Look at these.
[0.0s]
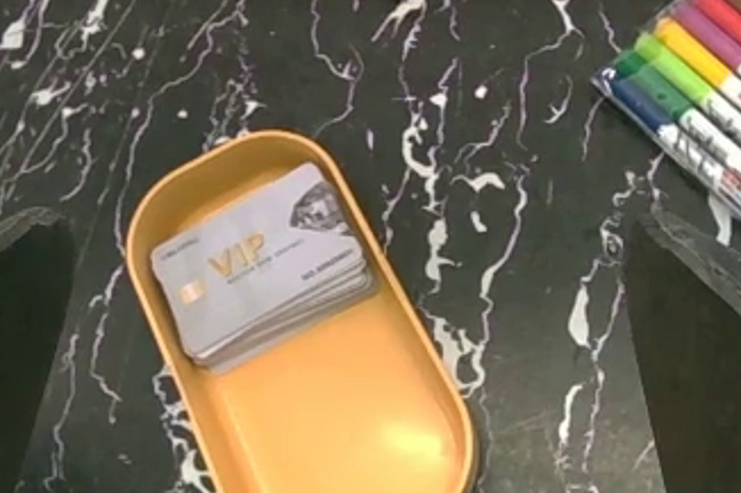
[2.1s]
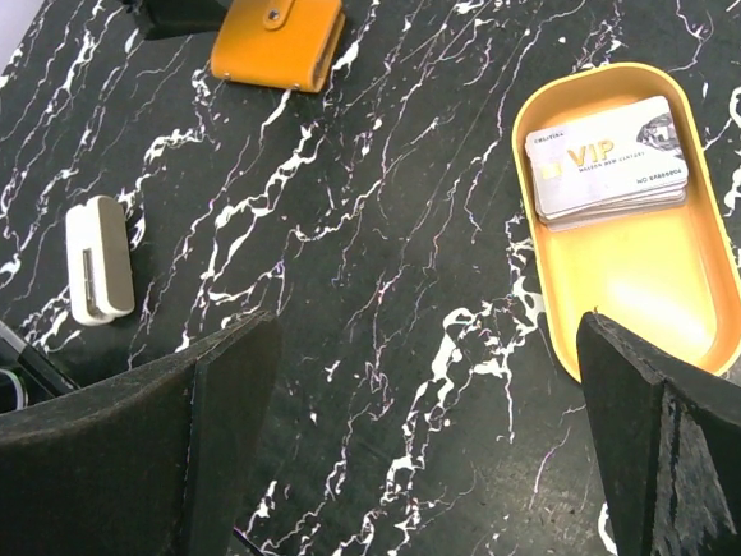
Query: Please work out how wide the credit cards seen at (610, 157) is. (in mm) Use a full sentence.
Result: A grasp on the credit cards seen at (610, 157) requires a jaw opening of about 62 mm.
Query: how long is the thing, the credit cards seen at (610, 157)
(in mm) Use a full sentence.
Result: In real life, the credit cards seen at (610, 157) is about 87 mm long.
